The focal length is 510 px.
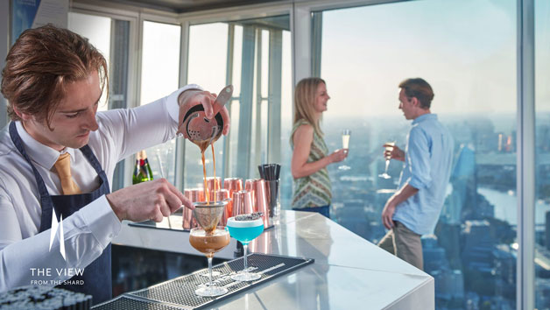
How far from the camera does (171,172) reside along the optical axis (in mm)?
5297

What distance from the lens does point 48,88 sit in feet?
4.71

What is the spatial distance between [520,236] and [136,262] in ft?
9.04

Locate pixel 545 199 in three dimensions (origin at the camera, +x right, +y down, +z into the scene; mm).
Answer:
(1953, 320, 3715)

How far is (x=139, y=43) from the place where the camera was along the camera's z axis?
496cm

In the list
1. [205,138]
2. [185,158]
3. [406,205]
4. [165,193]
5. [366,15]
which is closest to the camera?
[165,193]

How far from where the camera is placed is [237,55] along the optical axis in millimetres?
4973

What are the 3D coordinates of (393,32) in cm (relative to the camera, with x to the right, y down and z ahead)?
(97, -99, 418)

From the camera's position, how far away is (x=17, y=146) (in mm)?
1575

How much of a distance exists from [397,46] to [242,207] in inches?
94.3

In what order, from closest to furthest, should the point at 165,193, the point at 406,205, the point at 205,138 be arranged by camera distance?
the point at 165,193
the point at 205,138
the point at 406,205

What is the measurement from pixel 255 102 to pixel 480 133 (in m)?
2.02

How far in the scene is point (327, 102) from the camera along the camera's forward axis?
4.26 meters

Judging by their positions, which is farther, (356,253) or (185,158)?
(185,158)

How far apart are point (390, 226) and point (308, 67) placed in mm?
1618

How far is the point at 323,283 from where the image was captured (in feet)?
5.50

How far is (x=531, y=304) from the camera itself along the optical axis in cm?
379

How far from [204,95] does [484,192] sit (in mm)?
2828

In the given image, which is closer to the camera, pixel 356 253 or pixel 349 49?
pixel 356 253

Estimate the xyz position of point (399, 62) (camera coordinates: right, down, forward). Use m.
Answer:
(1.01, -0.75, 4.16)

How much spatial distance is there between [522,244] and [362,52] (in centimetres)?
194

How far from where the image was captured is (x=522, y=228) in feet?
12.5

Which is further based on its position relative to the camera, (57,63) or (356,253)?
(356,253)
